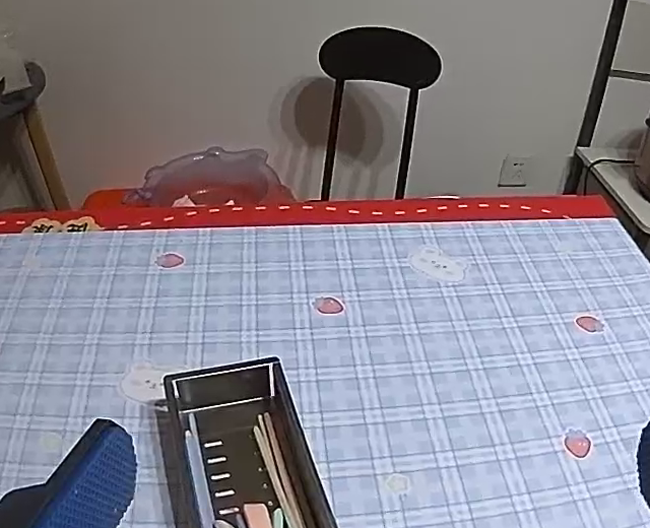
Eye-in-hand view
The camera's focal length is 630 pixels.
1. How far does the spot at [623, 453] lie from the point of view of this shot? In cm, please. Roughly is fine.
Around 48 cm
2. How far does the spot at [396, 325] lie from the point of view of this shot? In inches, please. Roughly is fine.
Around 24 in
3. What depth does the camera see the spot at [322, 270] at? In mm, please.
Around 669 mm
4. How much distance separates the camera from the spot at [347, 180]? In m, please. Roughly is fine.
Around 1.57 m
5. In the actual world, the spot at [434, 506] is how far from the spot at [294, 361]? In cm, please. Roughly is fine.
Around 19 cm
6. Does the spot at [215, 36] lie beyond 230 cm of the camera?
No
